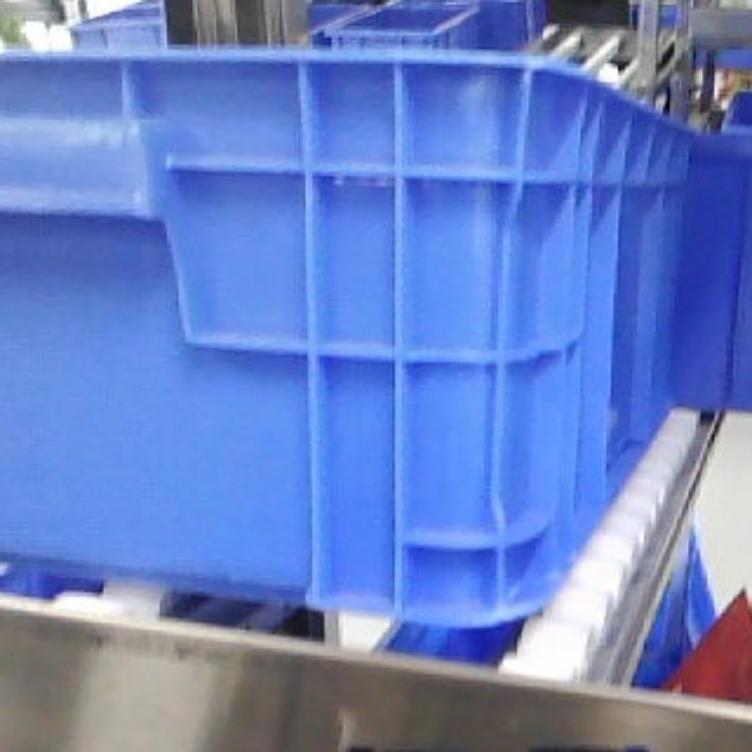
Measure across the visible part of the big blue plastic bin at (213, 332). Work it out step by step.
Real span ≈ 16.3 cm
Opposite edges: (204, 589), (223, 51)
Span in pixels = √((223 - 204)² + (589 - 51)²) = 538 px
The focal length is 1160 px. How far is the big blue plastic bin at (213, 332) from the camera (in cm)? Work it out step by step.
Depth = focal length · real span / span in pixels = 1160 · 16.3 / 538 = 35.1 cm
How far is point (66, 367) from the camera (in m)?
0.36
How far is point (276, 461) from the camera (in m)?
0.35
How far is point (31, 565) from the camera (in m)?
0.39
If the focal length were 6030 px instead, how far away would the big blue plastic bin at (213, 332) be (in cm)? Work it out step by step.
Depth = focal length · real span / span in pixels = 6030 · 16.3 / 538 = 182.7 cm
